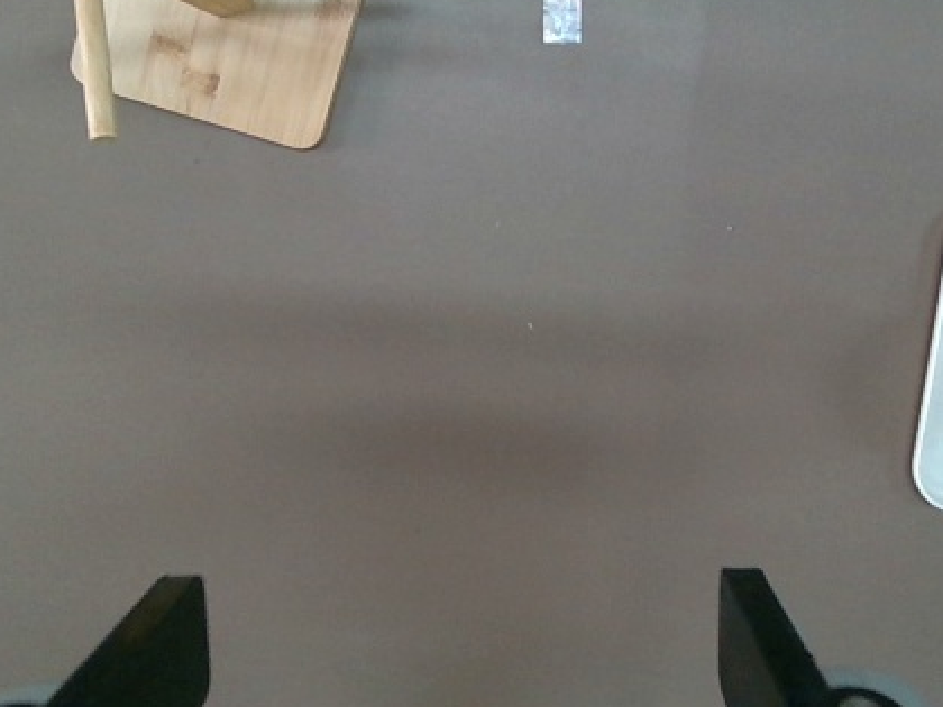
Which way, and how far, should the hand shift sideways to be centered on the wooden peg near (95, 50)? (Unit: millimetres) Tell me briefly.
Looks like 146 millimeters left.
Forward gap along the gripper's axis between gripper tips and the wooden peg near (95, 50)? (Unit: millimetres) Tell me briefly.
163 millimeters from the fingertips.
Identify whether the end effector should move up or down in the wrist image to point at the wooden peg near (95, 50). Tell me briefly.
Camera frame says up.
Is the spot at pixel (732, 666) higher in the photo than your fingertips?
No.
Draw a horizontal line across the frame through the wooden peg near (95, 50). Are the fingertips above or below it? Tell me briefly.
The fingertips appear below the wooden peg near (95, 50) in the frame.
